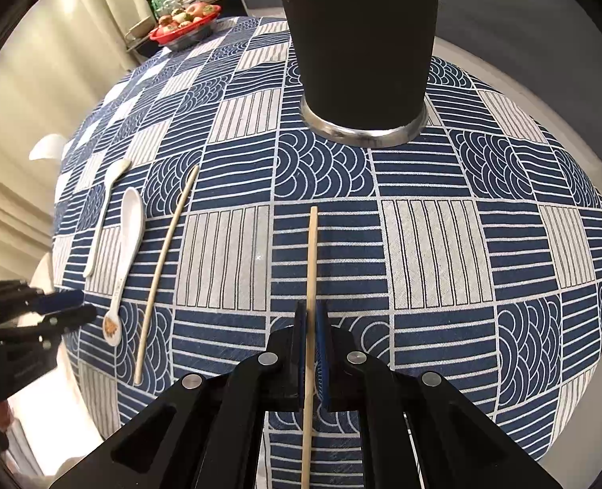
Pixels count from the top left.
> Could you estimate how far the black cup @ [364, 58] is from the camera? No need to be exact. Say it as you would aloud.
eleven centimetres
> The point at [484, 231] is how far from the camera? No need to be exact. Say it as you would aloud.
thirteen centimetres
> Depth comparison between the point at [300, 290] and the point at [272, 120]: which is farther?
the point at [272, 120]
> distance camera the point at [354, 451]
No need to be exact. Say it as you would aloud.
ten centimetres
